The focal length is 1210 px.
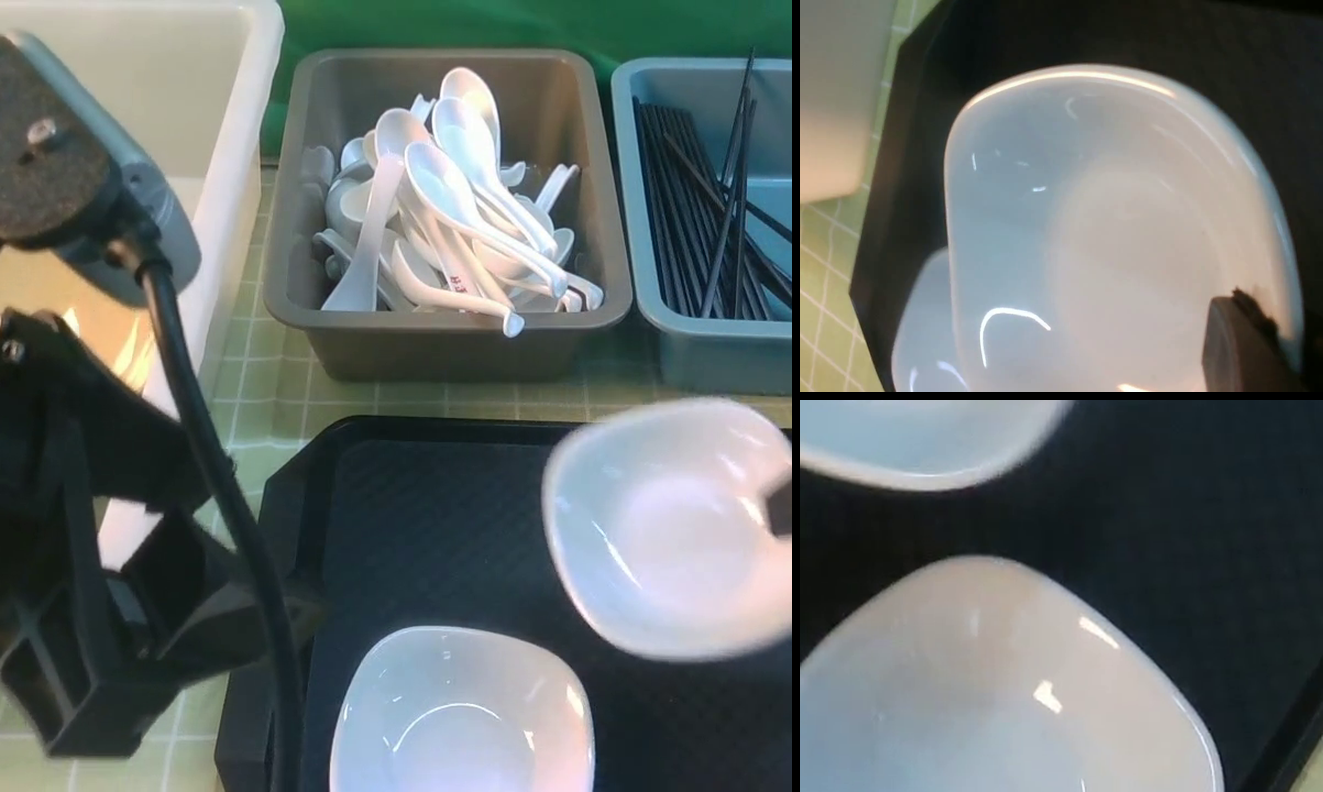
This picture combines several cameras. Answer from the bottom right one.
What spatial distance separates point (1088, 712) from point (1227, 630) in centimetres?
6.7

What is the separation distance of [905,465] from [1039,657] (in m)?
0.083

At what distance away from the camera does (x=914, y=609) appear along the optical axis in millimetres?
374

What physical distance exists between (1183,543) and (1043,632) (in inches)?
2.87

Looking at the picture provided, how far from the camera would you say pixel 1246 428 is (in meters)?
0.448

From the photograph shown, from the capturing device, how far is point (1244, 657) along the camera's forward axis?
16.29 inches

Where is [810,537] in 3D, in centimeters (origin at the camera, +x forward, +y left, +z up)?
(39.6, 8.3, 2.0)

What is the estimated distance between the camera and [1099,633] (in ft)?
1.234

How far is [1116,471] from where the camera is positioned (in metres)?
0.430

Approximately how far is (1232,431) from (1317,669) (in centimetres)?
9.1

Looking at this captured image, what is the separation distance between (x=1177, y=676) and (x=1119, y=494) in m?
0.068

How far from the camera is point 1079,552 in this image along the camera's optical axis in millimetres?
415

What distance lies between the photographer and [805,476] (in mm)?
404

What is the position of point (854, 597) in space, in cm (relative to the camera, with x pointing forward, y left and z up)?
(39.2, 6.7, 0.0)

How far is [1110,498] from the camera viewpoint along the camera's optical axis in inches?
16.76

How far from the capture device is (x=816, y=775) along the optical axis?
356 millimetres

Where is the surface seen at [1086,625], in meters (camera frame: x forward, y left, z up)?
(0.377, -0.008, -0.009)
